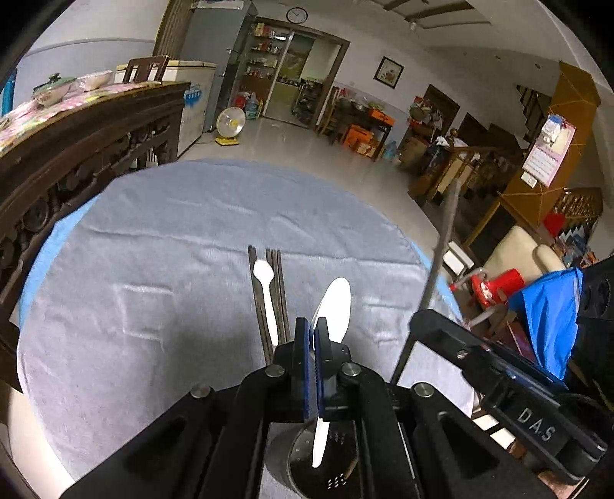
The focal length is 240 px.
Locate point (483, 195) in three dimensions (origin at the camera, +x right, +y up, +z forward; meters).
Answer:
(3.155, 1.243, 3.206)

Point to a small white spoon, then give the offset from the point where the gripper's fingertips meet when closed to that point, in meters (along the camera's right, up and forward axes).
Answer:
(266, 295), offset (-0.063, -0.012, 0.230)

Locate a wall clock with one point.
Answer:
[296, 15]

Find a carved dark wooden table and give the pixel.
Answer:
(96,130)

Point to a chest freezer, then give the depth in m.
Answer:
[195,100], 1.629 m

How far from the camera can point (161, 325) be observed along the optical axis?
263 millimetres

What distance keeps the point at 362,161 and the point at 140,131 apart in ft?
13.790

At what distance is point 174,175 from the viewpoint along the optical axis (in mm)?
508

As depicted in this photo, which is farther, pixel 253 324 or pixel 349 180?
pixel 349 180

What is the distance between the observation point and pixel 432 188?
336.5 cm

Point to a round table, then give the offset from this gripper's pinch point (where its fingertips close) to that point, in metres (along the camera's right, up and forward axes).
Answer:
[134,268], offset (-0.272, 0.029, 0.168)

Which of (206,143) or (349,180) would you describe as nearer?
(206,143)

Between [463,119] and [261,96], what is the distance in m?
5.244

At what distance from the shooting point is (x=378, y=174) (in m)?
3.861

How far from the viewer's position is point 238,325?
311 mm

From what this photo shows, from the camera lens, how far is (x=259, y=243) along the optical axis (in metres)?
0.439

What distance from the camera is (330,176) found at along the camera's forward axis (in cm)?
285.9

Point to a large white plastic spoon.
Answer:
[335, 303]

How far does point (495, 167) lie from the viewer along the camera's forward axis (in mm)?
3018

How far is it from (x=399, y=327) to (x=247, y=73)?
508.5 centimetres

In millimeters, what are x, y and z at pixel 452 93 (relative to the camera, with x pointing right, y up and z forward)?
(3729, 4404, 3948)

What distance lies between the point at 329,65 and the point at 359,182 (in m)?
3.323

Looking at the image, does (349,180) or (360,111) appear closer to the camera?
(349,180)
